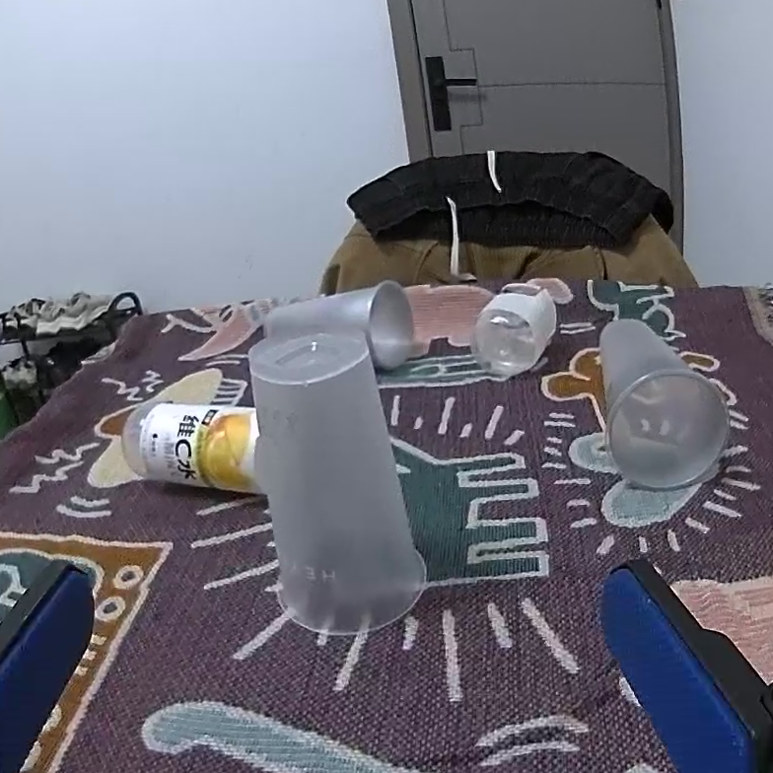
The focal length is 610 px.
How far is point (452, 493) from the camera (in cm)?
41.2
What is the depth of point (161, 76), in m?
1.771
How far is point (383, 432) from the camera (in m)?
0.296
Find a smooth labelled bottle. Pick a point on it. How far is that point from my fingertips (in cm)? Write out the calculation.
Where the fingertips would meet: pixel (349, 559), depth ≈ 12.9 cm
Smooth labelled bottle: pixel (198, 447), depth ≈ 42.2 cm
Forward = object depth - fingertip depth = 42.2 - 12.9 = 29.3 cm
Right of the fingertips ≈ -10.5 cm
Down from the fingertips ≈ 0.3 cm
Straight-line distance = sqrt(forward^2 + right^2 + down^2) = sqrt(29.3^2 + (-10.5)^2 + 0.3^2) = 31.1 cm
